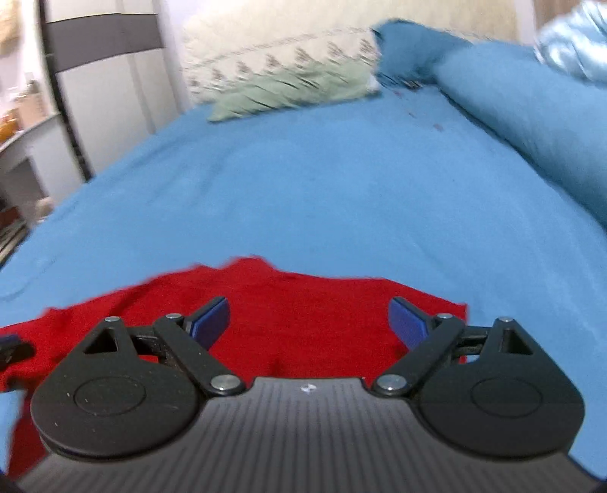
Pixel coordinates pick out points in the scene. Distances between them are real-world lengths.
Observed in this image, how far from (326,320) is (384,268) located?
0.280 feet

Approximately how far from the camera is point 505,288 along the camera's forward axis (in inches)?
8.55

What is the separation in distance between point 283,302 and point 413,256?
0.14m

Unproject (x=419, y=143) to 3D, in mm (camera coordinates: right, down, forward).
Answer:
(225, -188, 534)

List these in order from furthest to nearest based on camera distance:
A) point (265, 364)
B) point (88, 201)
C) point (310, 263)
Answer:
1. point (88, 201)
2. point (310, 263)
3. point (265, 364)

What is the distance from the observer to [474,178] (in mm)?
383

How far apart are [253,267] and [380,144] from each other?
1.299ft

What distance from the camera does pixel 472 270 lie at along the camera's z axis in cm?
24.8

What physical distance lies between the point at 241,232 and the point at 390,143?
0.37 m

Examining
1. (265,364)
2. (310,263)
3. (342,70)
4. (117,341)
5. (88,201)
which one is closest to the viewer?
(117,341)

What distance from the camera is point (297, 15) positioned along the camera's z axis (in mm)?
1004

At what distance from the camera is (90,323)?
25.4 centimetres

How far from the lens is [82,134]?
0.82 meters

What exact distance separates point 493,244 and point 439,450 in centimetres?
29.2

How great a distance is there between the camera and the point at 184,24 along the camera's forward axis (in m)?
1.14

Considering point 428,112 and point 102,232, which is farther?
point 428,112

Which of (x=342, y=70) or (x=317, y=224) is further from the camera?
(x=342, y=70)

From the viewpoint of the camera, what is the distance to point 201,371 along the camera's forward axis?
0.199 ft

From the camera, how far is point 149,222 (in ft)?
1.47

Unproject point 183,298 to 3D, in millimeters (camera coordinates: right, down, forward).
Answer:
(-134, 68, 276)

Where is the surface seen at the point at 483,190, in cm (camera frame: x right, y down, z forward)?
(25.1, -6.4, 35.1)

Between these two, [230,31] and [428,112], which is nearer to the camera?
[428,112]

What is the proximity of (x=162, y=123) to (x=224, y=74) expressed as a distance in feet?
1.47
